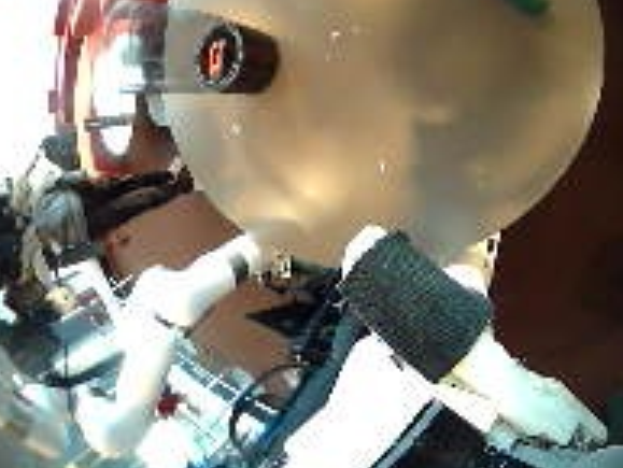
Query: Point to a round table.
Result: (405, 108)
